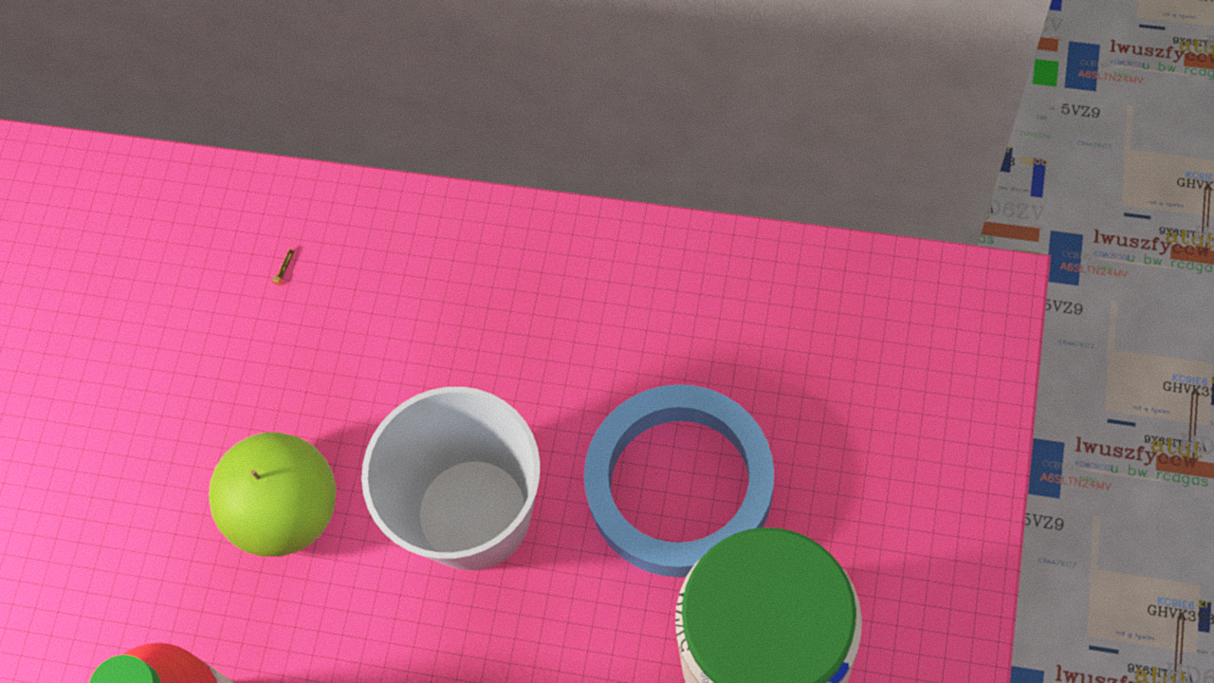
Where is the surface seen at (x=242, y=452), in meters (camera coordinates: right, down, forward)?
(-0.193, 0.059, 0.913)

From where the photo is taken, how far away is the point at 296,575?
946 mm

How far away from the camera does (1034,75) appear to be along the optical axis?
74.23 inches

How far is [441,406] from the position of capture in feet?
2.966

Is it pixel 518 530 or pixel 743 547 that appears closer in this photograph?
pixel 743 547

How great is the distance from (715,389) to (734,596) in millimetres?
189

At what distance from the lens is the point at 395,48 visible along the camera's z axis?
155.6 cm

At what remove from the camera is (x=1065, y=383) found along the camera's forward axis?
175.3cm

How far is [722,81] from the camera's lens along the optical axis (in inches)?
59.26

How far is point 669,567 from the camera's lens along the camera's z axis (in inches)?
35.87

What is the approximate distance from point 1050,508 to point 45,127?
1.059 m

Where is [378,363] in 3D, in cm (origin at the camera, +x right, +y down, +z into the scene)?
(-13.1, 1.3, 98.8)

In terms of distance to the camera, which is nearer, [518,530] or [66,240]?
[518,530]

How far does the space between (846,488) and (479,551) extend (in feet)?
0.695

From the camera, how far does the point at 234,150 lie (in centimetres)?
104.7

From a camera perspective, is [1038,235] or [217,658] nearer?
[217,658]

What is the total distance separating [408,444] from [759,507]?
0.621 feet
